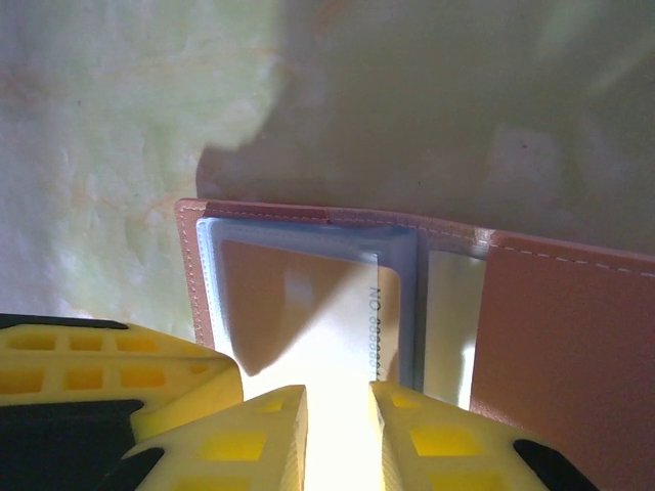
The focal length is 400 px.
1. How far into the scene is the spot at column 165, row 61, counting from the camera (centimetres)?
I'd say 12.4 centimetres.
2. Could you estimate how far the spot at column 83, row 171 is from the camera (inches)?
It's about 6.6 inches away.
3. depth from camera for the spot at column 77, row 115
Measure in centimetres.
The spot at column 77, row 115 sits about 15.7 centimetres away.
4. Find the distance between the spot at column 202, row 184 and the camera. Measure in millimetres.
Around 131 millimetres.
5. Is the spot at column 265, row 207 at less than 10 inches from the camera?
Yep
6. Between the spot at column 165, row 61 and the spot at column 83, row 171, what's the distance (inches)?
I get 2.9 inches.
